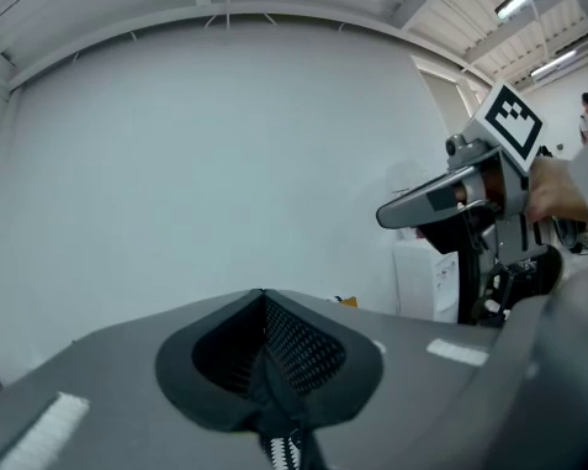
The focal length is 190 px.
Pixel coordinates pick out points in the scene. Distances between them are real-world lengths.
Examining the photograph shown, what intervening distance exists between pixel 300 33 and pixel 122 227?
199.2 cm

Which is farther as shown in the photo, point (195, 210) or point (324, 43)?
point (324, 43)

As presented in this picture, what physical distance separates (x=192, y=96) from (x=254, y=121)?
0.437 meters

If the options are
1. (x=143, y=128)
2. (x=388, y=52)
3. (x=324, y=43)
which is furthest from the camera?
(x=388, y=52)

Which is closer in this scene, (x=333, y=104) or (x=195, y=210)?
(x=195, y=210)

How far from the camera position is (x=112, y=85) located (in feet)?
2.118

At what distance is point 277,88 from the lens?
1.005m

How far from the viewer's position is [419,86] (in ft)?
4.781

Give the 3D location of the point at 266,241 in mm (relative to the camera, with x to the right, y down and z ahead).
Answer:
(-148, 36, 1022)

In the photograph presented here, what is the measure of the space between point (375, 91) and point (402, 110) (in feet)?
1.029

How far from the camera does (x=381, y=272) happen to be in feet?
4.148

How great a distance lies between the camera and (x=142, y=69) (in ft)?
2.307

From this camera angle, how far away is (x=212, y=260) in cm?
93.8

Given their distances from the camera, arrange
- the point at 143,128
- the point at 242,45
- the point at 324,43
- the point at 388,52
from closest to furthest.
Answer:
1. the point at 143,128
2. the point at 242,45
3. the point at 324,43
4. the point at 388,52

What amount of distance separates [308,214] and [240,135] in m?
0.618

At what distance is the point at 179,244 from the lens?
87.9cm

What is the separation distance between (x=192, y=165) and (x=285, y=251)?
2.320 ft

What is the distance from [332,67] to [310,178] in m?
1.012

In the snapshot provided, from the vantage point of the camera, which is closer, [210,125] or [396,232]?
[210,125]

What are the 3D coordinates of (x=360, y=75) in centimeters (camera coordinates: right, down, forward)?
(61.9, -131.4, 121.3)

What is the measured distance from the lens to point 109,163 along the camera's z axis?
713 millimetres

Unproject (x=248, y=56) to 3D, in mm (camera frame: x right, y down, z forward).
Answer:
(-291, -1265, 929)

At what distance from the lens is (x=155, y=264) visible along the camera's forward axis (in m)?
0.840
